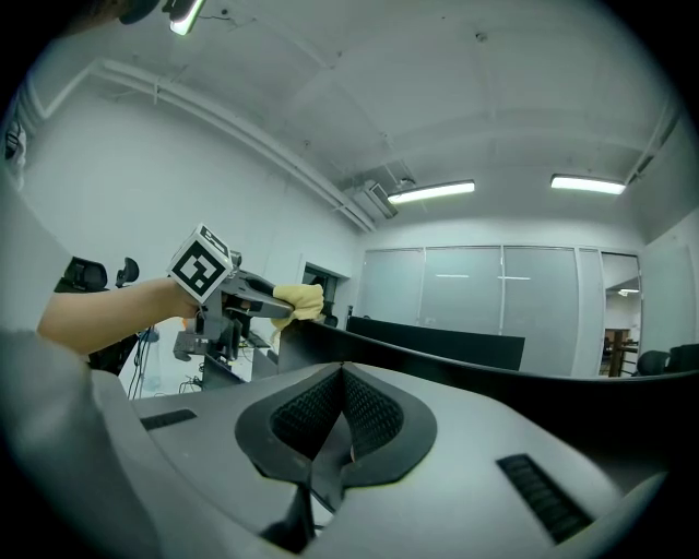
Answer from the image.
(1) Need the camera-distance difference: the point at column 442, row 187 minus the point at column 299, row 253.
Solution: Depth difference is -0.71 m.
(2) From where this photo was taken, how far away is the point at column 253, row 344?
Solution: It's roughly 1.28 m from the lens.
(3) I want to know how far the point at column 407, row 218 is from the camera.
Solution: Approximately 2.91 m.
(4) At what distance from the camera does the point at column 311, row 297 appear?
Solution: The depth is 0.29 m.
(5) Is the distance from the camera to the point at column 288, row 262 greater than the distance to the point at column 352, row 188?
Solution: No.
